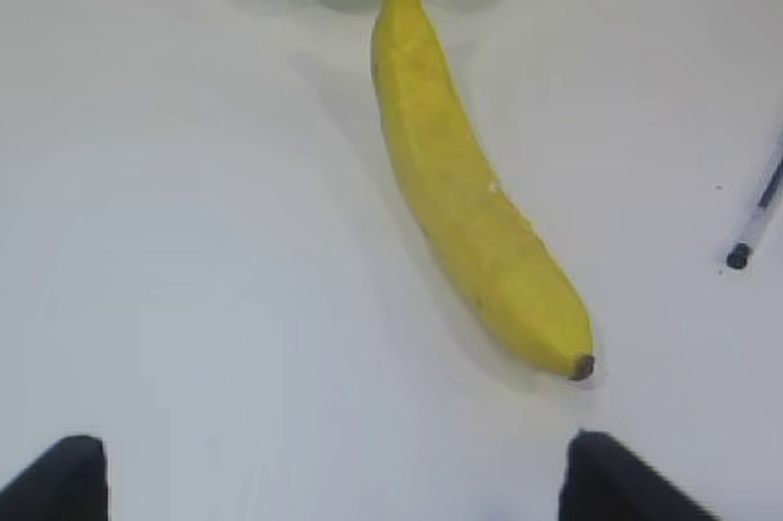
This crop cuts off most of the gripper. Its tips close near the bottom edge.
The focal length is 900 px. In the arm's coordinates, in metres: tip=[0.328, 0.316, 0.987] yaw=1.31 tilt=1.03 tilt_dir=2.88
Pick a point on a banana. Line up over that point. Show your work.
Banana: pixel (472, 192)
Going straight down, the gripper lands: below the image
Gap right in the image ≈ 0.063 m
Gap up in the image ≈ 0.213 m
Image right, in the arm's axes = (cos(yaw), sin(yaw)) = (cos(1.31), sin(1.31)) = (0.258, 0.966)
Image up, in the arm's axes = (-sin(yaw), cos(yaw)) = (-0.966, 0.258)
Move = gap right × image right + gap up × image up = 0.063 × (0.258, 0.966) + 0.213 × (-0.966, 0.258) = (-0.190, 0.116) m
Goal = tip + move = (0.328, 0.316) + (-0.190, 0.116) = (0.138, 0.432) m
Length of the move = √((-0.190)² + 0.116²) = 0.223 m
Already lined up (within 0.02 m)? 0.223 ≥ 0.02, so no
